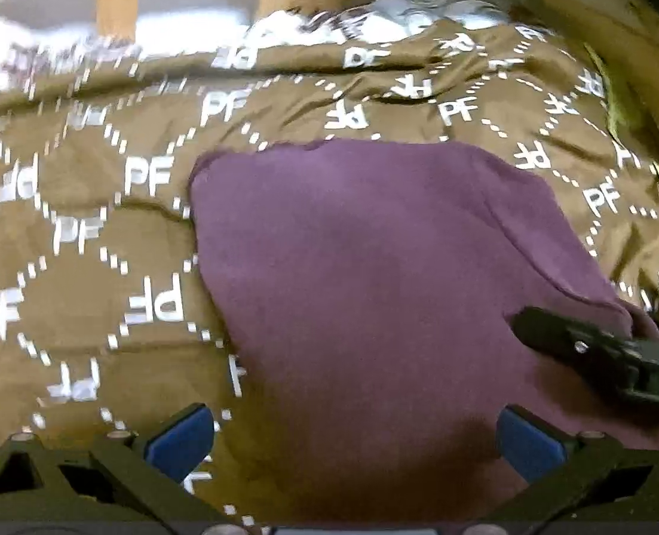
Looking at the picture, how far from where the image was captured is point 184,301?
23.8cm

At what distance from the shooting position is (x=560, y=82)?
0.359 metres

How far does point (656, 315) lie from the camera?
0.251 metres

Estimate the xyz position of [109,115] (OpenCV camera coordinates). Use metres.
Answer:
(-0.158, -0.111, 0.277)

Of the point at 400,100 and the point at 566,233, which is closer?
the point at 566,233

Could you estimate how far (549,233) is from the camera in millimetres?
249

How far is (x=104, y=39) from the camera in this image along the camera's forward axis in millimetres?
381

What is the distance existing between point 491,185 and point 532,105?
5.26 inches

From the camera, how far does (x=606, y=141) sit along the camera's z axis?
326mm

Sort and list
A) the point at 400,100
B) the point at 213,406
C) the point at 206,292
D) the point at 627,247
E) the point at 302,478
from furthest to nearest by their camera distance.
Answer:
the point at 400,100, the point at 627,247, the point at 206,292, the point at 213,406, the point at 302,478

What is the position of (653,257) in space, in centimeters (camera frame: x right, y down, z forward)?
(23.7, -1.2, 26.3)

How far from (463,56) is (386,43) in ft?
0.226

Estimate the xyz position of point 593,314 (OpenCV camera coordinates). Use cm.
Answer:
(13.8, 2.3, 20.3)

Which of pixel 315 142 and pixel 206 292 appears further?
pixel 315 142

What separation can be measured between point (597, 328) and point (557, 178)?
0.194 metres

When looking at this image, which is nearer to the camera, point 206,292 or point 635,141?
point 206,292

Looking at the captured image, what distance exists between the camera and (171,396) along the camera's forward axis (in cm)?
20.4

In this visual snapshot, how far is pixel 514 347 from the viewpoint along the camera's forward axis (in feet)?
0.678

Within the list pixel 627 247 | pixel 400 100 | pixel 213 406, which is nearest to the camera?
pixel 213 406

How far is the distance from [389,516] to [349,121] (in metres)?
0.276

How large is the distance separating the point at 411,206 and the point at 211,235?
0.122m

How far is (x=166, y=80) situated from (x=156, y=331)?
0.202 metres

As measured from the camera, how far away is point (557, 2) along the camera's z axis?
0.483m
